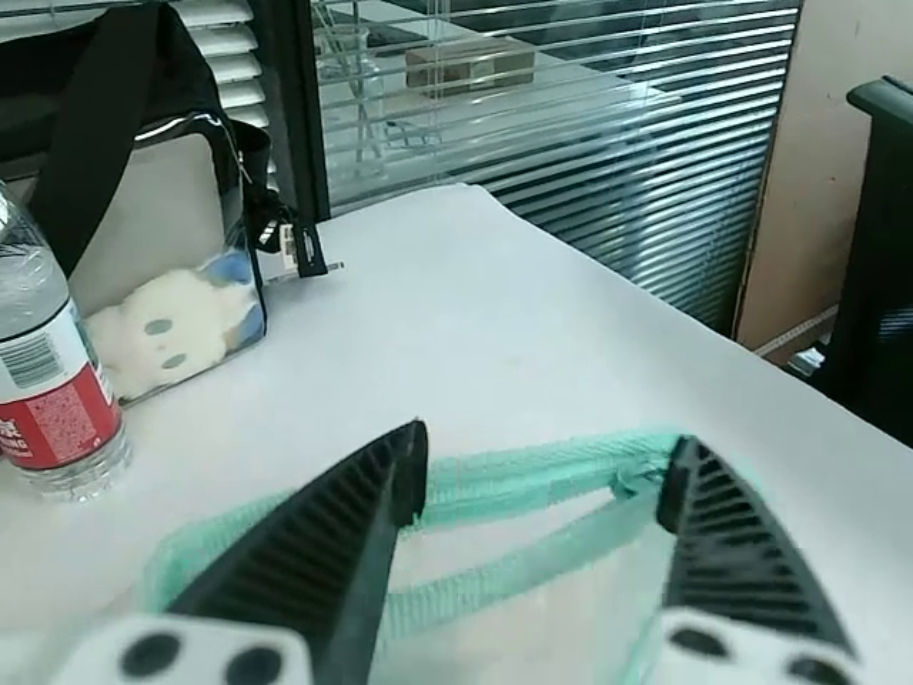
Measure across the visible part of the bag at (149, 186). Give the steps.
Actual size ≈ 20.8 cm
Edge pixels: (66, 30), (236, 349)
Size in pixels = √((236 - 66)² + (349 - 30)²) = 361 px
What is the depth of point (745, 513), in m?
0.101
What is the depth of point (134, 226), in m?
0.348
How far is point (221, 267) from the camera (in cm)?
38.7
